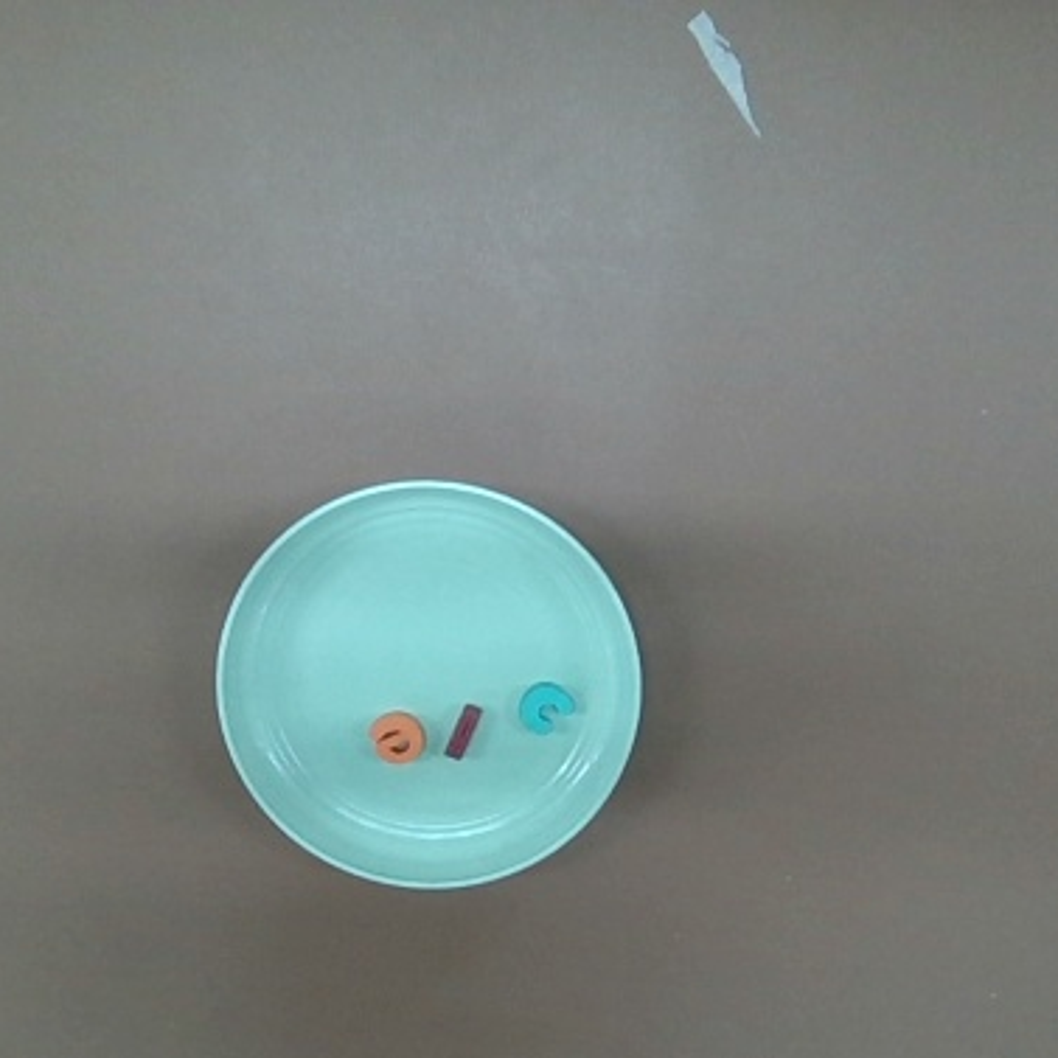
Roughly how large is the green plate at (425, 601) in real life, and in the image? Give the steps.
Actual size ≈ 19.7 cm
Opposite edges: (281, 538), (575, 831)
Apparent size = √((575 − 281)² + (831 − 538)²) = 415 px
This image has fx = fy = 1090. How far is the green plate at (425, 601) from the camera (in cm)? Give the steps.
Distance = focal length × actual size ÷ apparent size = 1090 × 19.7 ÷ 415 = 51.7 cm
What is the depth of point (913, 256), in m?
0.474
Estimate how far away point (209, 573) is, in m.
0.519
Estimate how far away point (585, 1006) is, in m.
0.583
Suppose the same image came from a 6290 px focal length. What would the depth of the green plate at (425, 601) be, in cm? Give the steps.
Distance = focal length × actual size ÷ apparent size = 6290 × 19.7 ÷ 415 = 298.6 cm
